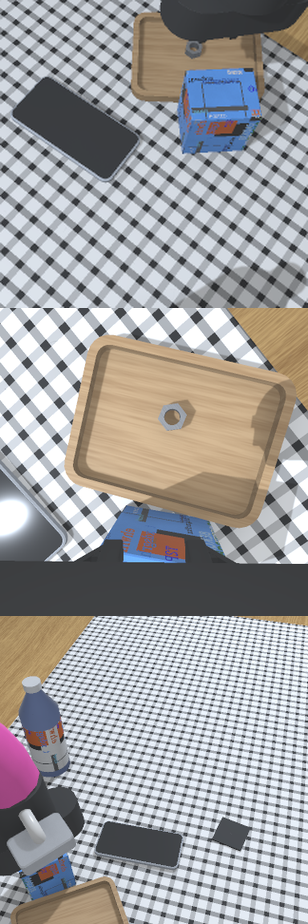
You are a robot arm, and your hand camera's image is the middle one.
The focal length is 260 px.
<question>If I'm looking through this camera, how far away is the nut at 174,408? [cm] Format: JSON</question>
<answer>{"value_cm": 19.7}</answer>
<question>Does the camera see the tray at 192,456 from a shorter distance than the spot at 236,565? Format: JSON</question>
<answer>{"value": false}</answer>
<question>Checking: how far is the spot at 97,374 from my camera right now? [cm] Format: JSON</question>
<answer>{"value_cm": 20.8}</answer>
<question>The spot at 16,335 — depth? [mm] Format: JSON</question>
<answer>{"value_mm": 212}</answer>
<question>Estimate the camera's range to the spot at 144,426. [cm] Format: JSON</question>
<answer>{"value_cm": 21.0}</answer>
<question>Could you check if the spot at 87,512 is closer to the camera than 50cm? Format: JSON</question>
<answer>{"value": true}</answer>
